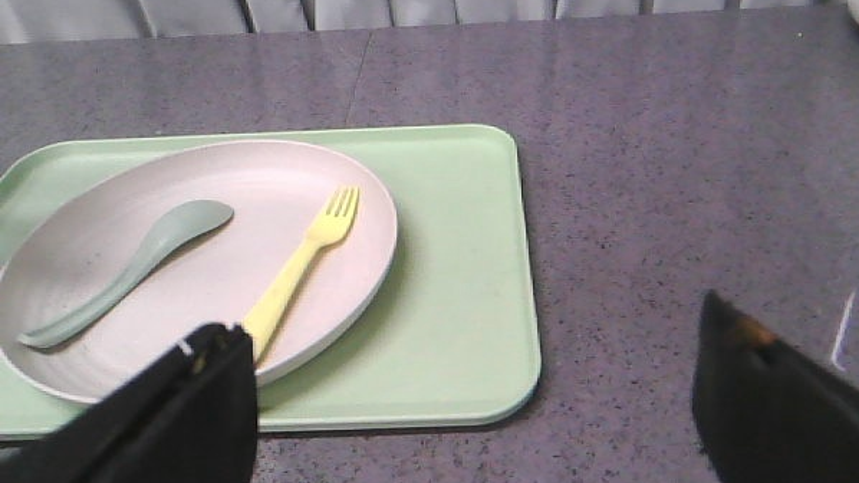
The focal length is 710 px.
1. Viewed from the camera, which direction does the grey-green spoon located at (193, 219) move if it trades places with the pale yellow fork located at (331, 226): right or left?
right
2. To reach the grey-green spoon located at (193, 219) starting at the pale yellow fork located at (331, 226), which would be the wrong way to move in the image, right or left?
right
